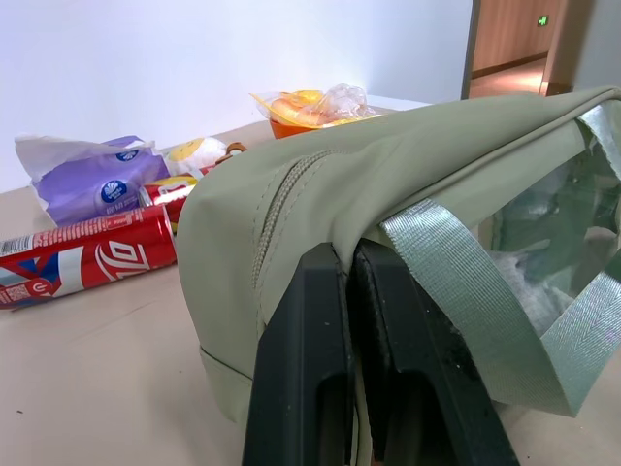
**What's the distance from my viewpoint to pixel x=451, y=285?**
~10.3cm.

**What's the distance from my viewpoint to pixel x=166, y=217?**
~31.8cm.

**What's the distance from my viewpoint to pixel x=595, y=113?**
~14.9cm.

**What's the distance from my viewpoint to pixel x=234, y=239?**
~12.9cm.

